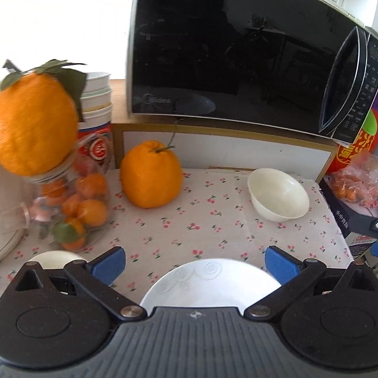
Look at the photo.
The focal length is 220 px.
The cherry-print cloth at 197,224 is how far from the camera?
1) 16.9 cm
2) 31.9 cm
2)
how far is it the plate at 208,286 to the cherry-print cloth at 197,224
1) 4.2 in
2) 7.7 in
1)
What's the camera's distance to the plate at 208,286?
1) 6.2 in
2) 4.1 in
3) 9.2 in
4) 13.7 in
3)
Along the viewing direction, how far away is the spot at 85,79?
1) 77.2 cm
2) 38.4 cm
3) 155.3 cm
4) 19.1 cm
4)
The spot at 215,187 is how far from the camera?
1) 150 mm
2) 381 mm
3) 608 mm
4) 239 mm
2)
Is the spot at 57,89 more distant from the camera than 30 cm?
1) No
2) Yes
1)
